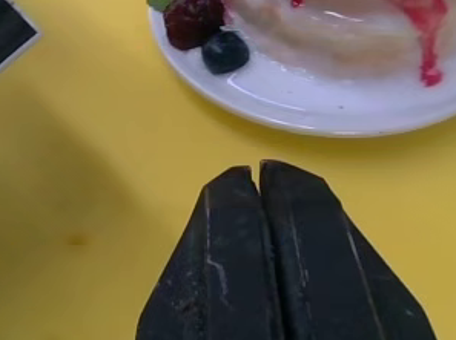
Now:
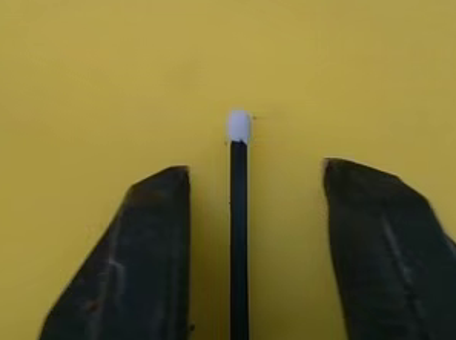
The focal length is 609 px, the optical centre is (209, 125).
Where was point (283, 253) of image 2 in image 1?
out of view
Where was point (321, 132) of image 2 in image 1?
out of view
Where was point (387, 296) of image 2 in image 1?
on the gripper
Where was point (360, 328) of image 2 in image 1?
on the gripper
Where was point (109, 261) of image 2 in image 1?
on the gripper
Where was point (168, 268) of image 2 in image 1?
on the gripper
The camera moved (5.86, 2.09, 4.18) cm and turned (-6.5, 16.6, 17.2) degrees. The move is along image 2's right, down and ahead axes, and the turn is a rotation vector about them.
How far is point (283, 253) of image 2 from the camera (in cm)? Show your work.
In image 1: out of view, so can't triangulate
Estimated depth ≈ 9.2 cm
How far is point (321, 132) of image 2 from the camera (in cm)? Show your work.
In image 1: out of view, so can't triangulate
Estimated depth ≈ 10.4 cm
